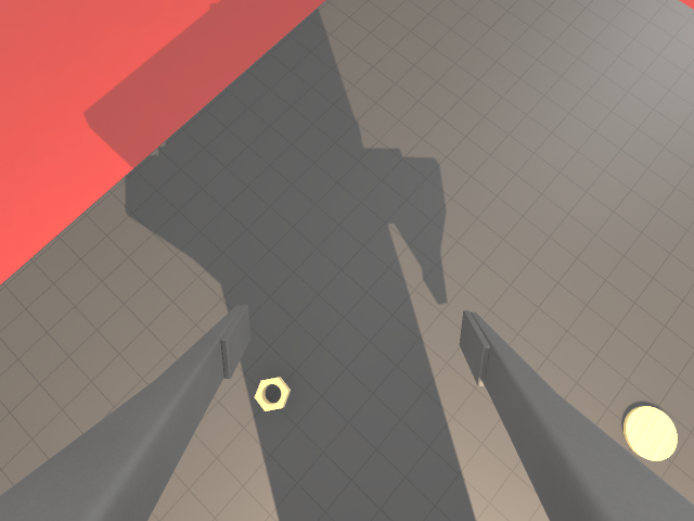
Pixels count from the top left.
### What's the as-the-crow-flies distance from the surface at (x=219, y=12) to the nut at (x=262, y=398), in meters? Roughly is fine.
1.30

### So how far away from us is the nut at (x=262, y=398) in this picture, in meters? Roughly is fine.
0.17

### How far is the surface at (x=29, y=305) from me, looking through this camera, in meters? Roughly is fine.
0.19

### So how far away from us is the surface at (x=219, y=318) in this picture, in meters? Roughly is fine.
0.19

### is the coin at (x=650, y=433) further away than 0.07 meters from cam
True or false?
true

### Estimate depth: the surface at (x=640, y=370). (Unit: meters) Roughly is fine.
0.18

